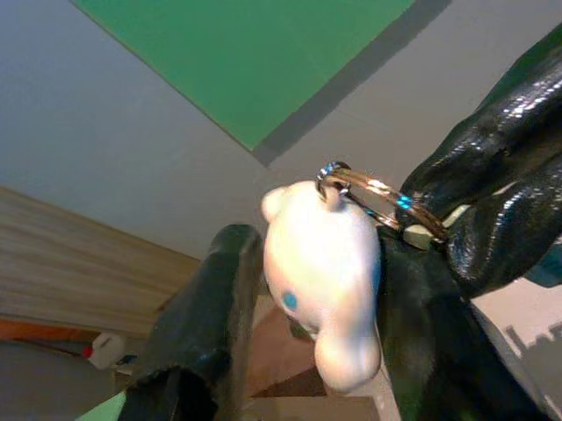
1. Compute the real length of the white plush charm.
Taking its longest dimension, the white plush charm measures about 4.1 cm.
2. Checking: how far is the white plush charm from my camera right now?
Looking through the camera, the white plush charm is about 7.6 cm away.
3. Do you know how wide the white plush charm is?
To fit around the white plush charm, the fingers should spread 2.4 cm.
